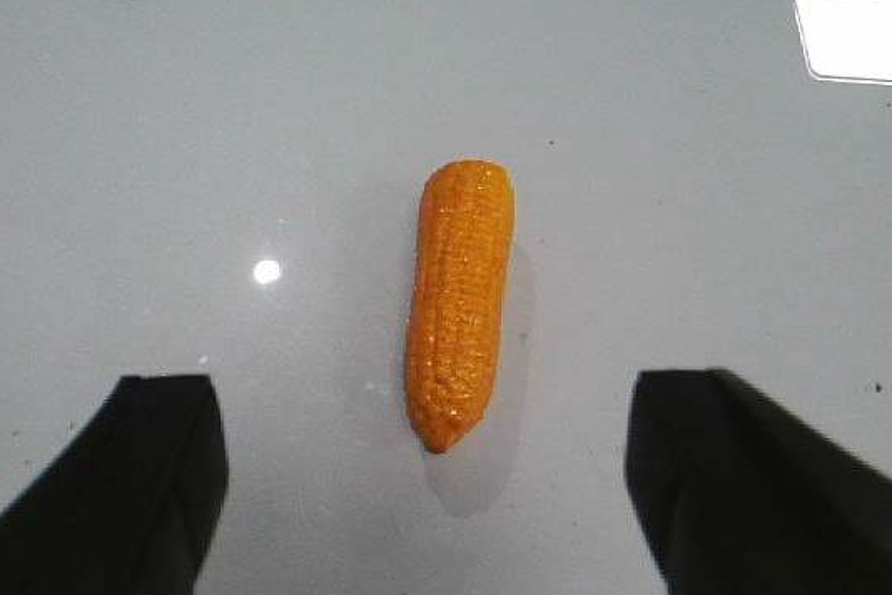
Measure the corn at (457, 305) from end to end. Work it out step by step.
Real size: about 12.8 cm
Edge pixels: (443, 449), (472, 162)
Size in pixels = sqrt((472 - 443)^2 + (449 - 162)^2) = 288 px
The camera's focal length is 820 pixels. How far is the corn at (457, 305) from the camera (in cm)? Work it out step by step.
Distance = focal length * real size / size in pixels = 820 * 12.8 / 288 = 36.4 cm
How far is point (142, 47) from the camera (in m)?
0.49
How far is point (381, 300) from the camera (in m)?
0.39
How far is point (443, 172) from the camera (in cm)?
38.0
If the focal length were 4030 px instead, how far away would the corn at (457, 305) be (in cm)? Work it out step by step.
Distance = focal length * real size / size in pixels = 4030 * 12.8 / 288 = 179.1 cm
